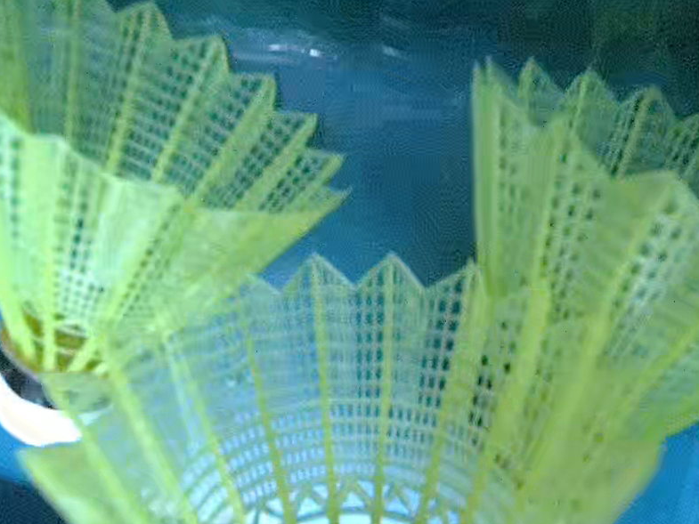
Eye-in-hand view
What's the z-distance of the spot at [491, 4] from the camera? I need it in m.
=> 0.113
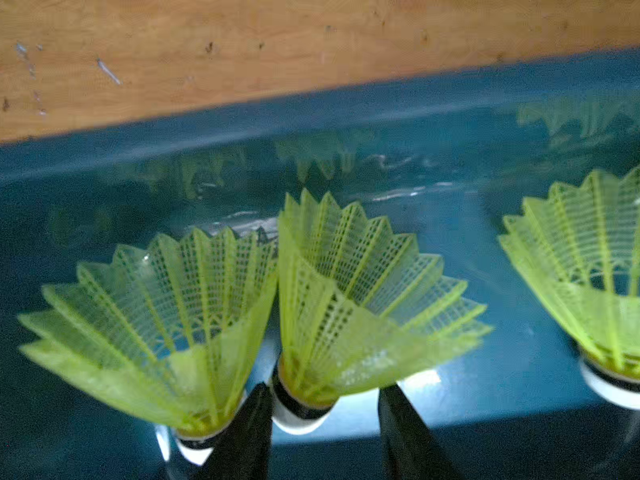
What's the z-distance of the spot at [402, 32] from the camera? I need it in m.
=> 0.097
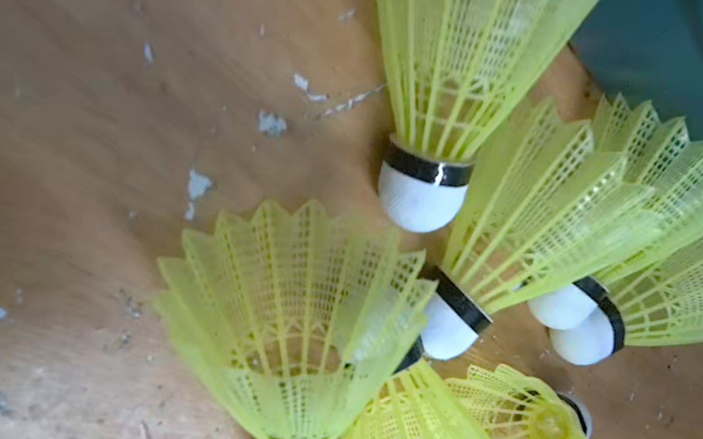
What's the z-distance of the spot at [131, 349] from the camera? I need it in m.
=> 0.140
